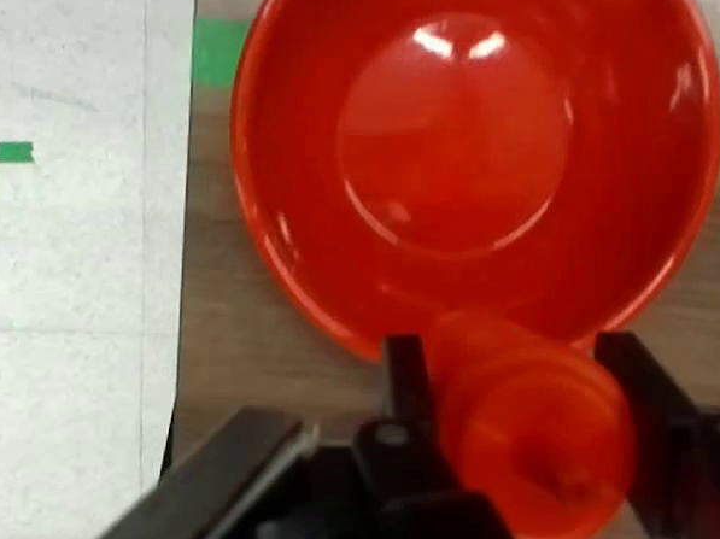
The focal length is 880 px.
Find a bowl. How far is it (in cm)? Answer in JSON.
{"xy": [478, 101], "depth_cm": 33.4}
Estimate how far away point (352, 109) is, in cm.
33.3
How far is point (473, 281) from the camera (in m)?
0.339
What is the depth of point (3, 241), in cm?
101.2
